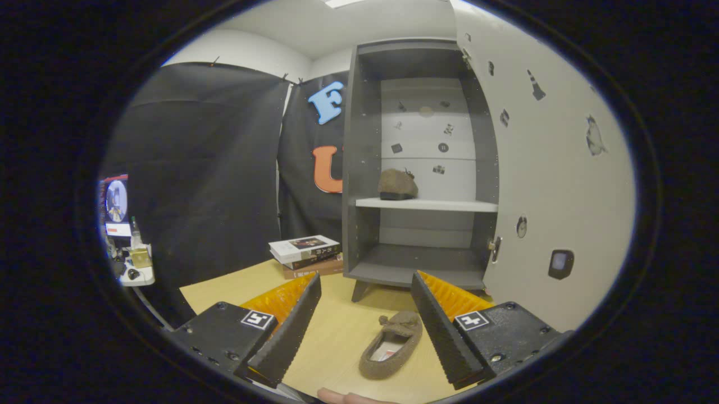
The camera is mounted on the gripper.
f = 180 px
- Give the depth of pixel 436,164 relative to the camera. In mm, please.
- 608 mm.
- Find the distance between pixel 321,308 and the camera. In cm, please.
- 42.1 cm.
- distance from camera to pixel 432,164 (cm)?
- 61.3 cm.
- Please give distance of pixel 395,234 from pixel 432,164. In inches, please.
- 13.1 in.
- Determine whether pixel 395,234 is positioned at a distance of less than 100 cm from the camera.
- Yep.
